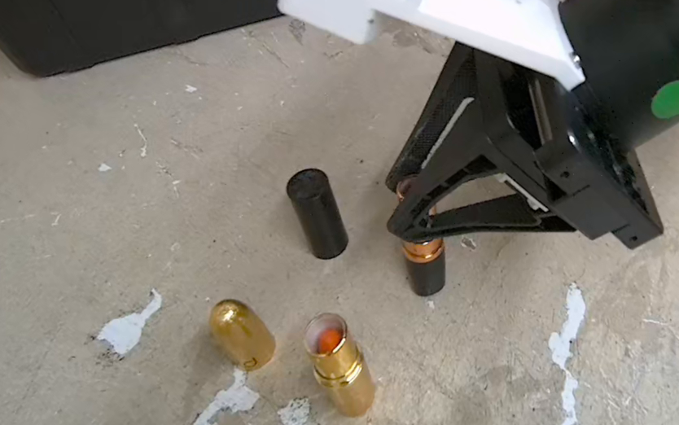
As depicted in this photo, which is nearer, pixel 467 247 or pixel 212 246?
pixel 467 247

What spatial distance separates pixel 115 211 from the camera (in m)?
0.360

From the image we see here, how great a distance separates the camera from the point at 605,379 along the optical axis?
9.23 inches

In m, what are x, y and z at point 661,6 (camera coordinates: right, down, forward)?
(0.095, -0.058, 0.141)

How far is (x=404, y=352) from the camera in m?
0.268

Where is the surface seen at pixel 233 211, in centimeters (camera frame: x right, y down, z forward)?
(-5.4, -0.2, 34.2)

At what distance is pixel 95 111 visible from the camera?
1.367 ft

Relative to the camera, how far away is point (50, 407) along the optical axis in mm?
298

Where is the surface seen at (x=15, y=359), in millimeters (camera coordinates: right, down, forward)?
(-142, 62, 318)

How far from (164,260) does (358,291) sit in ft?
0.351

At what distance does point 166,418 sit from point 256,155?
0.478 feet

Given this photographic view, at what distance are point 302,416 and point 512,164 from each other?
0.151 m

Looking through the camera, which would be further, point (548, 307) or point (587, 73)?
point (548, 307)

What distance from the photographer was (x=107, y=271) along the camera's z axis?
33.6cm

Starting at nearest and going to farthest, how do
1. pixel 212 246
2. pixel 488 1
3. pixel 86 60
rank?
pixel 488 1, pixel 212 246, pixel 86 60

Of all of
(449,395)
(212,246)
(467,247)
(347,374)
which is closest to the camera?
(347,374)

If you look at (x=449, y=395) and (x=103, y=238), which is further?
(x=103, y=238)

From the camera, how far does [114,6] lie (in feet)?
1.345

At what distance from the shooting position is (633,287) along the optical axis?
254mm

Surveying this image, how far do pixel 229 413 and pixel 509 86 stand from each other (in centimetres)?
18.6

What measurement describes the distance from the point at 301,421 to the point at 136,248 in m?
0.136

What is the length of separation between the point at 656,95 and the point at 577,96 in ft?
0.082

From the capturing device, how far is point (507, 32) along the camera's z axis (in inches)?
5.96
